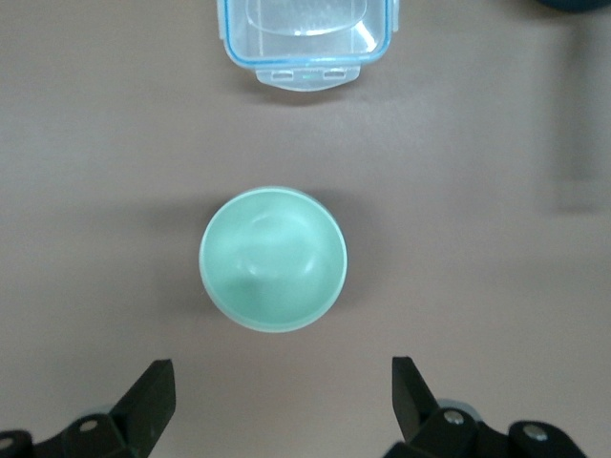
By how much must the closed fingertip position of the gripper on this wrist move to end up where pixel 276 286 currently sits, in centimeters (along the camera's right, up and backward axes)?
(-2.1, 0.3, -20.9)

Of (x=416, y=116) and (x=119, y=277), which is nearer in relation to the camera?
(x=416, y=116)

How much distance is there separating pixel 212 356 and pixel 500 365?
0.309 m

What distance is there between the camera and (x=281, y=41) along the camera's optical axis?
1.061 feet

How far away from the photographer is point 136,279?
38.6cm

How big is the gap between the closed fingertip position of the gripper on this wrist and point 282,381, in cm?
25.9

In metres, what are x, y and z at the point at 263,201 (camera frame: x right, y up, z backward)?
(-0.042, 0.027, -0.347)

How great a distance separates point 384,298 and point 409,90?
0.207m

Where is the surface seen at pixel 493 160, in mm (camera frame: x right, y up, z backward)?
(179, 68, -356)

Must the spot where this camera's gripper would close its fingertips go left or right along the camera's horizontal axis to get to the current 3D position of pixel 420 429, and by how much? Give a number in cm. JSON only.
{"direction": "right", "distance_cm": 4.2}

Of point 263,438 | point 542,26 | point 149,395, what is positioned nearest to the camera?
point 149,395

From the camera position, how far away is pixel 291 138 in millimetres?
359

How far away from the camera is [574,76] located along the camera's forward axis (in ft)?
1.116

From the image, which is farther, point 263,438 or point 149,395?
point 263,438

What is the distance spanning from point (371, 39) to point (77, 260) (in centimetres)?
36.2

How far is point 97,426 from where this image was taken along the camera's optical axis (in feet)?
0.336

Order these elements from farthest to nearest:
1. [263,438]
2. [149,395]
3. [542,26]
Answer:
1. [263,438]
2. [542,26]
3. [149,395]

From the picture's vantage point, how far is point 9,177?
0.371 m

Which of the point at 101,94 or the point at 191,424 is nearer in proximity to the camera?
the point at 101,94

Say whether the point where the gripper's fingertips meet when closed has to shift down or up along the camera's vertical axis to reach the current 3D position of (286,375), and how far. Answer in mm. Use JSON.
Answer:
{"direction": "down", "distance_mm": 97}

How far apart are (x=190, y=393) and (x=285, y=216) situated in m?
0.227

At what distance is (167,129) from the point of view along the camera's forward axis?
35.9cm

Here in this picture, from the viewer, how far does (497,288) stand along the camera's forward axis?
377mm

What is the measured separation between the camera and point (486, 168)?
14.06 inches

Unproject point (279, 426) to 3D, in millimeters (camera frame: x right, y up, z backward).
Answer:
(-32, -218, -408)

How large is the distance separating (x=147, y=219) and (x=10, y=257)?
0.157 m

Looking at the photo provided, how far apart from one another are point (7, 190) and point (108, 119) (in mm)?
132
